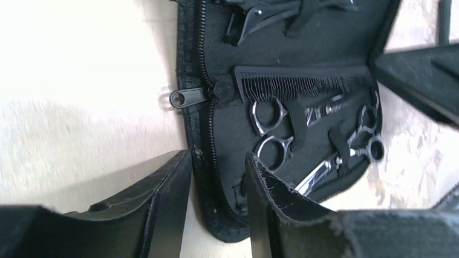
Does the black case @ <338, 41> sit on the left-hand side of the gripper in this picture? True or false? False
I need to know whether the thin black clip @ <254, 14> is less than 20 centimetres from the hand's fingertips. True or false? True
Operator check: the zip case @ <285, 28> left or right of TCP? Right
Along the approach direction, how far must the gripper still advance to reach the zip case @ <285, 28> (cm)? 9 centimetres
How far in the gripper's pointing direction does the black case @ <338, 41> lie beyond the fingertips (cm)? 11 centimetres
